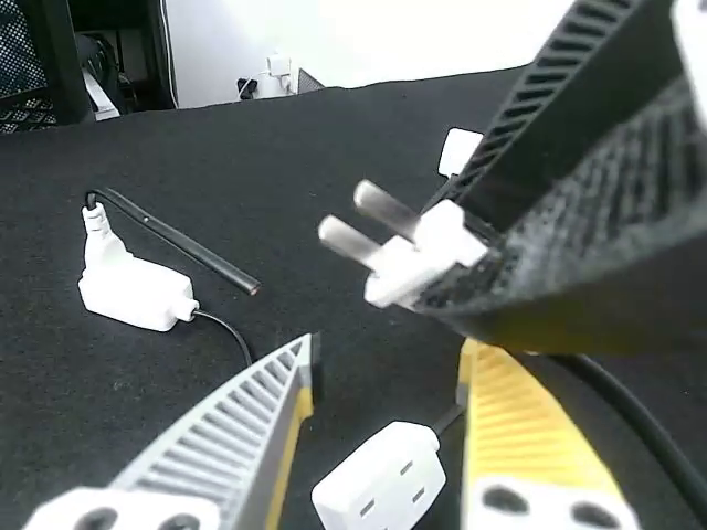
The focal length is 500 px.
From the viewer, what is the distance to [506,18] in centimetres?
75.5

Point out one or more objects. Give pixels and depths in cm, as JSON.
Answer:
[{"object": "white outlet socket", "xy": [376, 488], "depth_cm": 17.9}, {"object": "white wall", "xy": [365, 38], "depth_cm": 100.2}]

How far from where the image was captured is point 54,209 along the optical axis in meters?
0.317

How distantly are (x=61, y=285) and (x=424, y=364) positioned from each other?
0.196m

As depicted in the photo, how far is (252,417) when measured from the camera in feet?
0.318

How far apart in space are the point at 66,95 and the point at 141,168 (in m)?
0.259

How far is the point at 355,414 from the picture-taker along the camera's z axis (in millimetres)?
228

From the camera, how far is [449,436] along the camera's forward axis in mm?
224

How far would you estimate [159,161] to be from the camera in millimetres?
370

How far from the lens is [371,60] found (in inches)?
39.66

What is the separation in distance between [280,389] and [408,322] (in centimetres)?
17.5

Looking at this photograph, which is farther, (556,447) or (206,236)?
(206,236)

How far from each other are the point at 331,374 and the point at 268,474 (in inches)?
5.97

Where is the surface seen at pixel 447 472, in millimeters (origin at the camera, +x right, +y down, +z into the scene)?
(45, 90, 213)

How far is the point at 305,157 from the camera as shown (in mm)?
395

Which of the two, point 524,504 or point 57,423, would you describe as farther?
point 57,423

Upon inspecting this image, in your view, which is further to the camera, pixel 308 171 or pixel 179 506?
pixel 308 171

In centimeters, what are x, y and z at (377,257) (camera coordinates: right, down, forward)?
(0.7, 0.0, 9.6)
